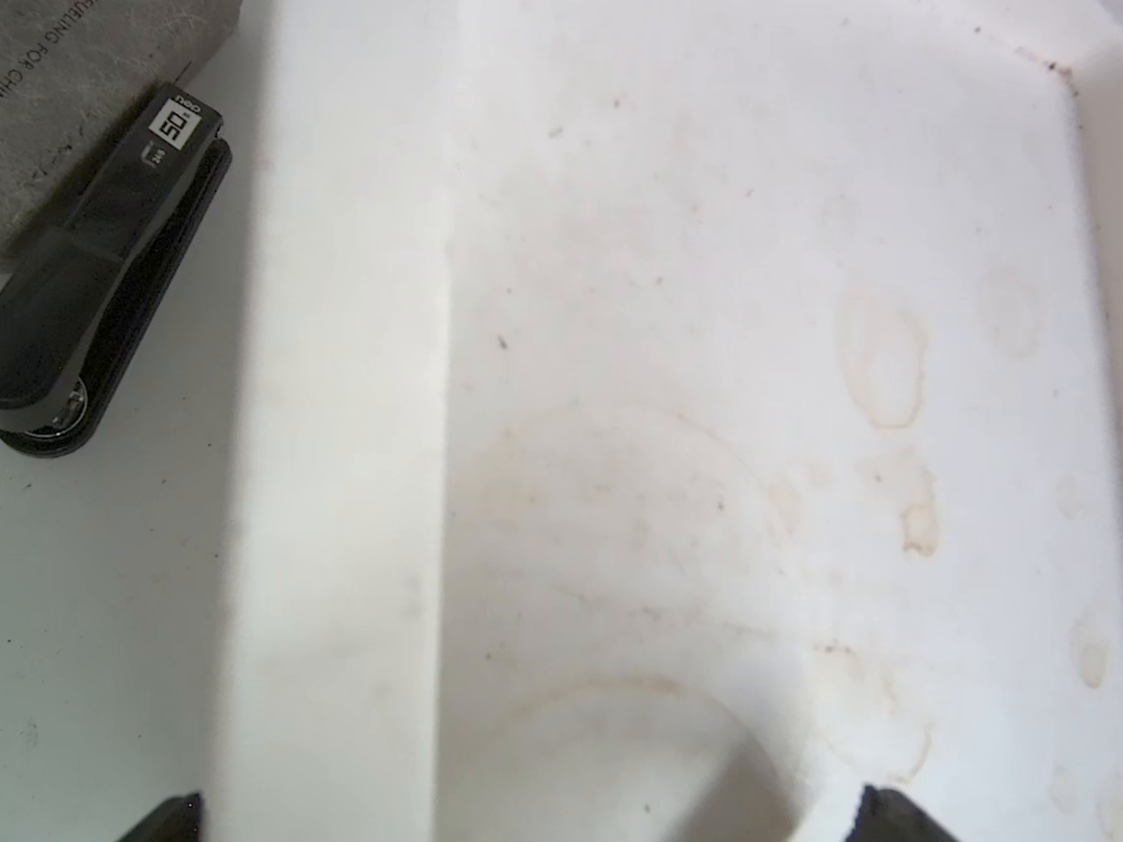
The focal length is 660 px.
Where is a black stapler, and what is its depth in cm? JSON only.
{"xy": [48, 353], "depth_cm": 22.7}
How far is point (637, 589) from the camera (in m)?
0.10
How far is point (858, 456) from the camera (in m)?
0.12
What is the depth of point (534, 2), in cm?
9.1
